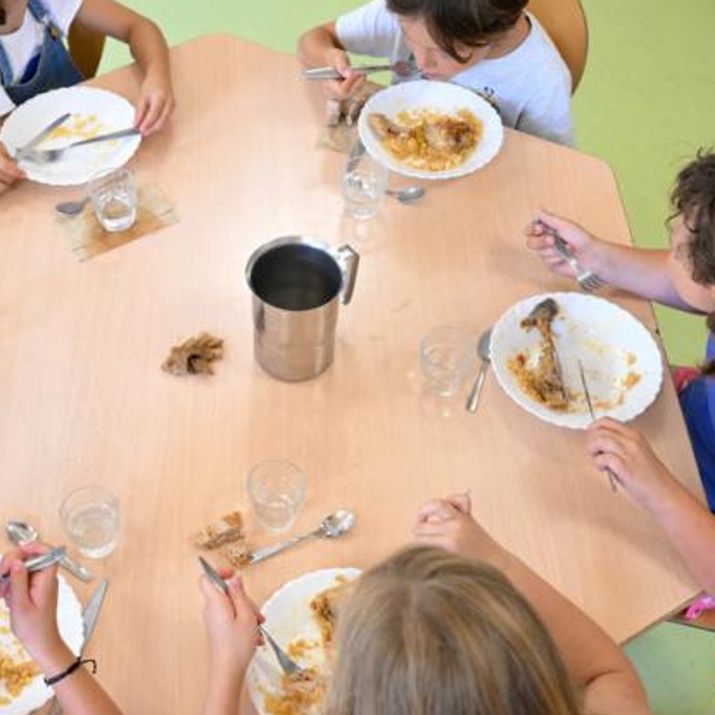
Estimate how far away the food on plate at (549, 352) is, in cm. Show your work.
Edges: (544, 298), (555, 408)
Actual size across the line of sight ≈ 16.7 cm
Size in pixels = √((555 − 544)² + (408 − 298)²) = 111 px
Focal length ≈ 1000 px
Distance from the camera = focal length × actual size / size in pixels = 1000 × 16.7 / 111 = 150.5 cm
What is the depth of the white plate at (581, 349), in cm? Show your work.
Edges: (487, 360), (664, 360)
Actual size across the line of sight ≈ 26.9 cm
Size in pixels = 664 − 487 = 177 px
Distance from the camera = focal length × actual size / size in pixels = 1000 × 26.9 / 177 = 152.0 cm
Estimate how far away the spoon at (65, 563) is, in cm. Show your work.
Edges: (4, 526), (93, 576)
Actual size across the line of sight ≈ 13.8 cm
Size in pixels = √((93 − 4)² + (576 − 526)²) = 102 px
Distance from the camera = focal length × actual size / size in pixels = 1000 × 13.8 / 102 = 135.3 cm
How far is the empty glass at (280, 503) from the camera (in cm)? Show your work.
Edges: (275, 459), (275, 537)
Actual size across the line of sight ≈ 10.7 cm
Size in pixels = 537 − 459 = 78 px
Distance from the camera = focal length × actual size / size in pixels = 1000 × 10.7 / 78 = 137.2 cm
